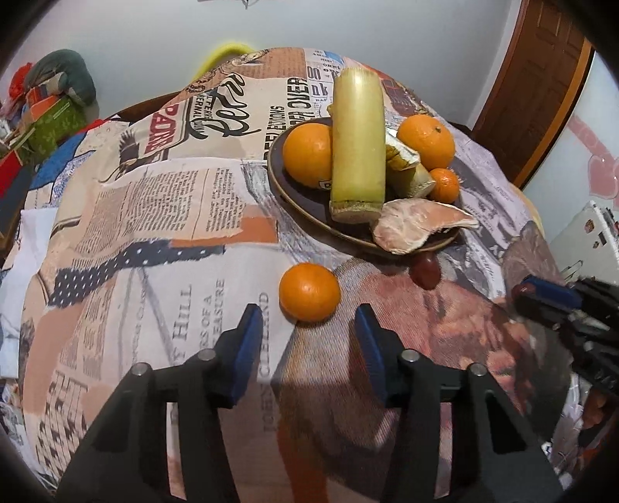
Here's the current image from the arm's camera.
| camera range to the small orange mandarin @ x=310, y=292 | 12.0 centimetres |
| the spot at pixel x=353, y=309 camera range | 14.2 centimetres |
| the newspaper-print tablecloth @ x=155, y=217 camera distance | 15.9 centimetres |
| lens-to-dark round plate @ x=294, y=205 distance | 16.7 centimetres |
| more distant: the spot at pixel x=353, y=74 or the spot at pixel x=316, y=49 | the spot at pixel x=316, y=49 |
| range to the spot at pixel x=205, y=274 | 13.7 centimetres |
